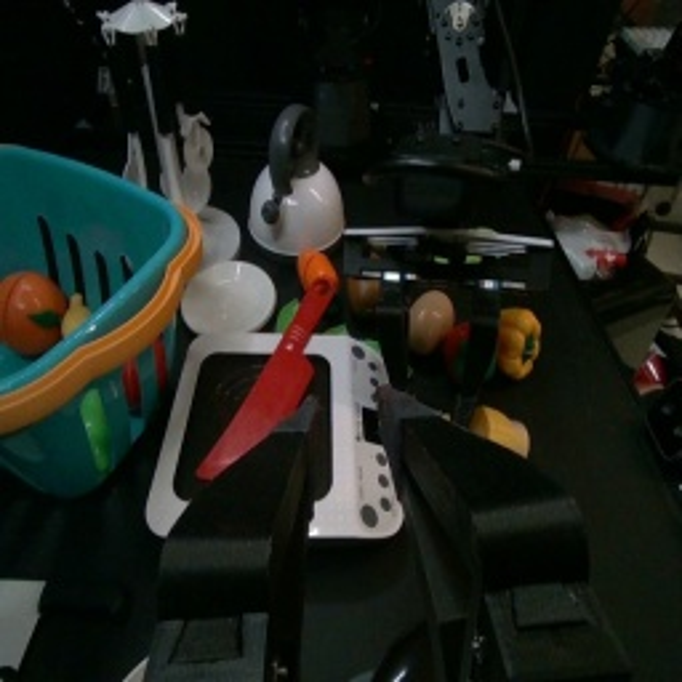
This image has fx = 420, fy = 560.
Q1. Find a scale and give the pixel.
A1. x=337, y=438

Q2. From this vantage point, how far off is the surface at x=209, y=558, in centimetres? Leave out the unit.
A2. 7.0

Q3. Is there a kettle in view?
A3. Yes.

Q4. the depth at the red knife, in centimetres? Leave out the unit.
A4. 31.7

